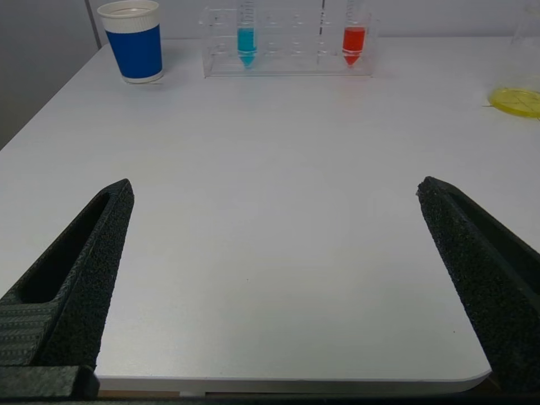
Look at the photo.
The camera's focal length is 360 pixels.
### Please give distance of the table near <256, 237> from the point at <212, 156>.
The distance is about 12.1 centimetres.

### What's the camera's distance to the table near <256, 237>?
Approximately 28.8 centimetres.

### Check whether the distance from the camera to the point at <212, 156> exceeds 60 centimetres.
no

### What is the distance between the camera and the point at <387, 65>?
About 55.1 centimetres.

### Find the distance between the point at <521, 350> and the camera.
Maybe 7.7 centimetres.

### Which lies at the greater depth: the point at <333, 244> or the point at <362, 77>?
The farther one is the point at <362, 77>.

